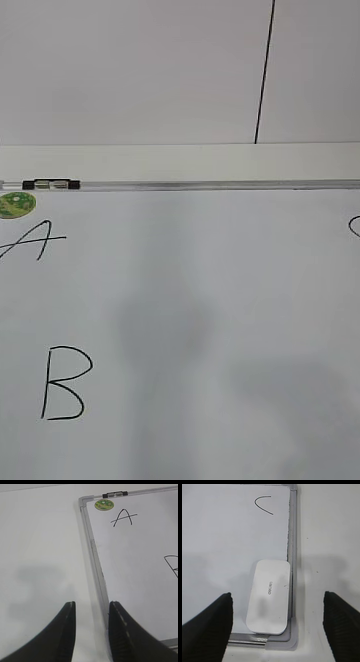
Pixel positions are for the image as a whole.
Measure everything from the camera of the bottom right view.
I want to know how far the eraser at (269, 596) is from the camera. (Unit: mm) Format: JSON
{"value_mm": 293}
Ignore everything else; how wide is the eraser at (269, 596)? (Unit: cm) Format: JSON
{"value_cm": 6.2}
